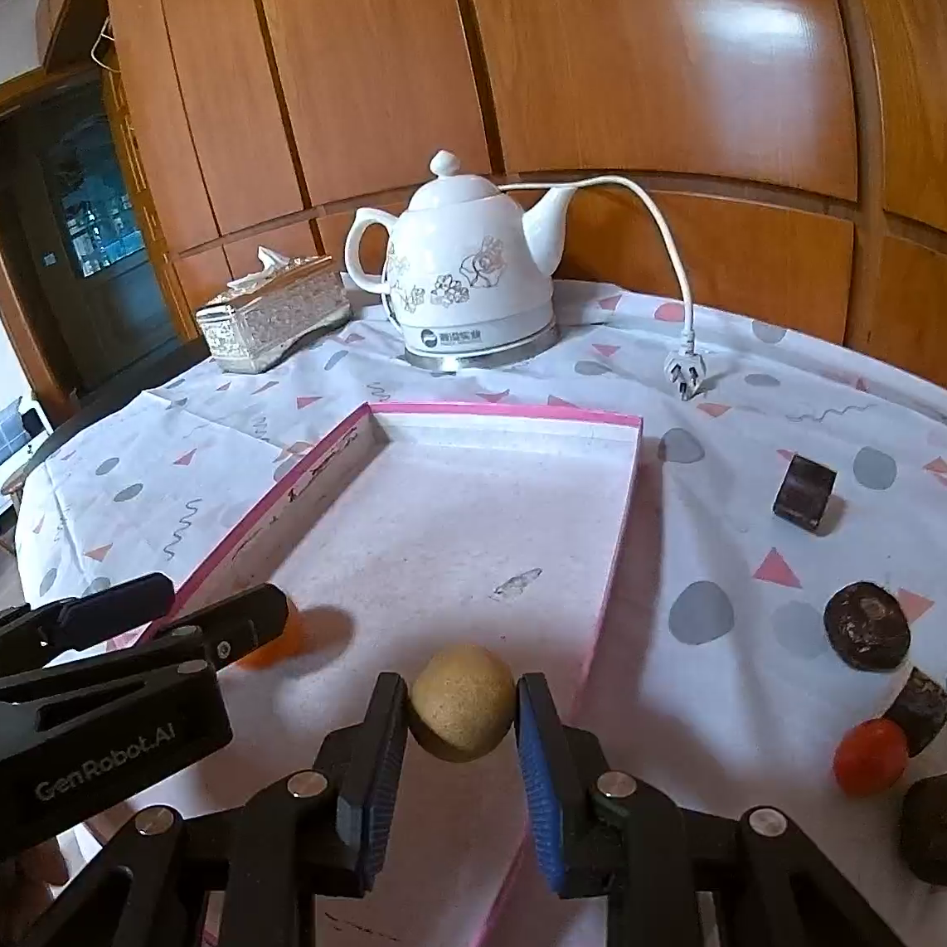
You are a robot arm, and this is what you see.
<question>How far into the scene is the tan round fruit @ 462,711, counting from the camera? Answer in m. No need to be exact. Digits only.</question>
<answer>0.11</answer>
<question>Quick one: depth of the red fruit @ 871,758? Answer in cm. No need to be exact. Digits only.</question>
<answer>12</answer>
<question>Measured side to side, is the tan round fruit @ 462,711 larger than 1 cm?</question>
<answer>Yes.</answer>
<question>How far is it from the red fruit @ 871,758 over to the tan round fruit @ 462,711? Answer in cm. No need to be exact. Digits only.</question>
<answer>15</answer>
